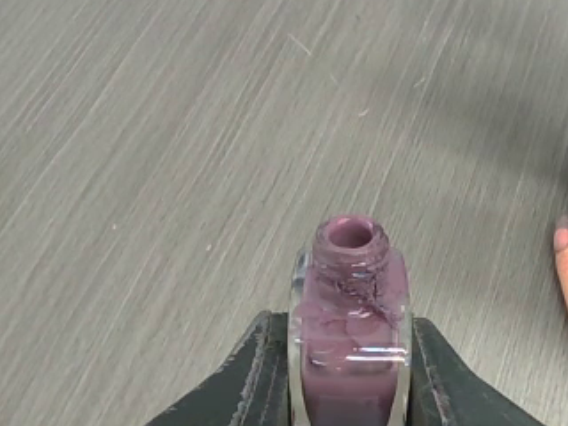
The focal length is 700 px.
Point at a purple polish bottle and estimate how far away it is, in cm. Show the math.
Location: (352, 323)
Edges: (290, 347), (410, 347)
Size in pixels = 410 - 290 = 120 px
True size: about 1.9 cm
Depth = focal length * true size / size in pixels = 700 * 1.9 / 120 = 11.1 cm
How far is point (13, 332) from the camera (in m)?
0.41
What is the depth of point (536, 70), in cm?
50.0
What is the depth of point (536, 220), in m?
0.44
